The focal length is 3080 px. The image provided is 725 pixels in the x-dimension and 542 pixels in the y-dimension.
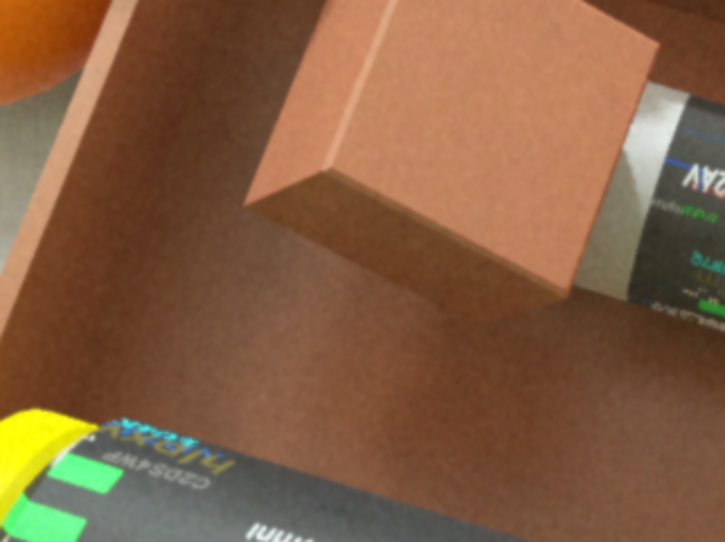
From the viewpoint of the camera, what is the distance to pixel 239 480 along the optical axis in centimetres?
53.0

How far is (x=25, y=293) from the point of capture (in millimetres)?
591

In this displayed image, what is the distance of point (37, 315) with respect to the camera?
605 mm

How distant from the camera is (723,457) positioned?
2.112ft

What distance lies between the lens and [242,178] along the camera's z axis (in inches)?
26.41

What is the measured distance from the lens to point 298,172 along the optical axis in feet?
1.91

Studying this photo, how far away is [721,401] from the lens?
648 millimetres

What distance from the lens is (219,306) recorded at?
0.66m
